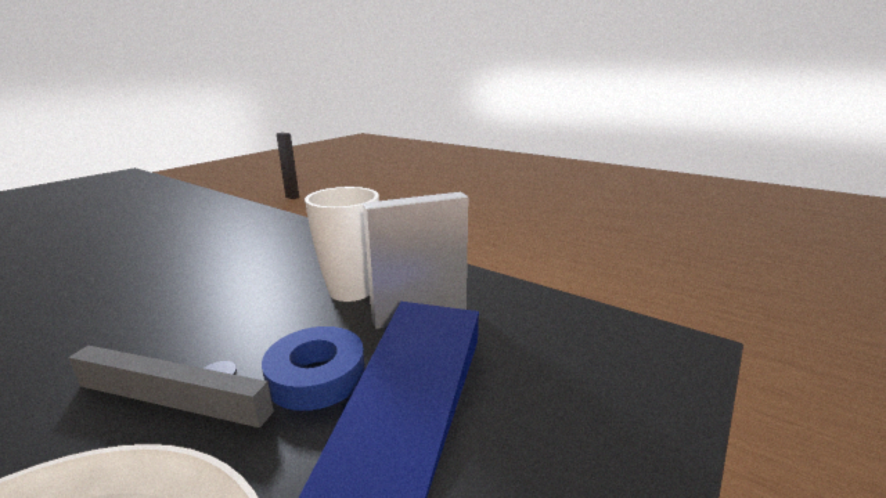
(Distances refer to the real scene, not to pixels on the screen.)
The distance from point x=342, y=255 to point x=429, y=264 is 8 cm.
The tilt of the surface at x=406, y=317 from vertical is 81 degrees.
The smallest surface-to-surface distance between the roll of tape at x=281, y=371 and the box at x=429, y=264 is 3 cm.
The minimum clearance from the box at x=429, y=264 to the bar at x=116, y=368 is 11 cm.
